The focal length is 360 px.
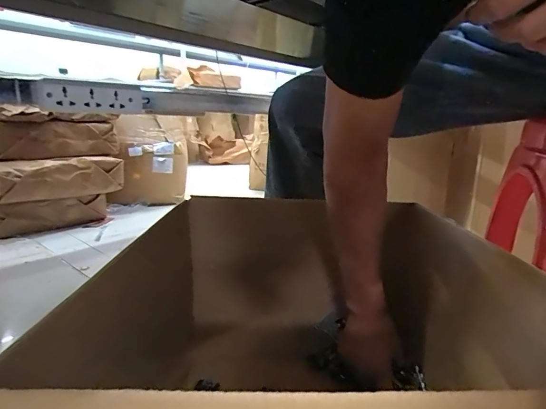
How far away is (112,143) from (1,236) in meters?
0.578

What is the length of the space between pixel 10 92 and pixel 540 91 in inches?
30.51

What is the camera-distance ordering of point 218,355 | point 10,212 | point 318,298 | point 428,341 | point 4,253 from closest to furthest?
point 428,341
point 218,355
point 318,298
point 4,253
point 10,212

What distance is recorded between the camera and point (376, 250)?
1.464 ft

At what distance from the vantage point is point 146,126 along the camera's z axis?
1768 mm

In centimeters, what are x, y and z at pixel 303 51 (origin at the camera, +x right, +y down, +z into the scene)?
(13.1, -65.4, 153.5)

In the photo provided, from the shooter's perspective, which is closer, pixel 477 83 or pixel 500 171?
pixel 477 83

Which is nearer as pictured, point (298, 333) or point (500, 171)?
point (298, 333)

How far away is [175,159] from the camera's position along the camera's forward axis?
1.882 metres

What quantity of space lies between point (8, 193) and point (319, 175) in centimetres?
122.5

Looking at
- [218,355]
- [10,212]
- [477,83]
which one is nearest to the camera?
[477,83]

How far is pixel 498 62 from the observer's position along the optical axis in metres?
0.404

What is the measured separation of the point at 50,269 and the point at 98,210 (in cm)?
55.1

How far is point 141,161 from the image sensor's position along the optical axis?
5.918 feet

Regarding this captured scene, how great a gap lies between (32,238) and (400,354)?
1.438m

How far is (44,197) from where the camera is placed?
1.440 m

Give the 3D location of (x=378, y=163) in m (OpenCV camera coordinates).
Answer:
(0.113, -0.044, 0.386)

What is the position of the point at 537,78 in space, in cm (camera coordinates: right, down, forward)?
(29.1, -13.9, 39.4)

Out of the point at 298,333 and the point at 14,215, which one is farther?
the point at 14,215

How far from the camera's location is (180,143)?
1.904 meters

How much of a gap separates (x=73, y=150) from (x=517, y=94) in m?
1.623

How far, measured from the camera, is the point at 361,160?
0.376 m

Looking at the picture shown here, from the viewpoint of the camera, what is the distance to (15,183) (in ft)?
4.230
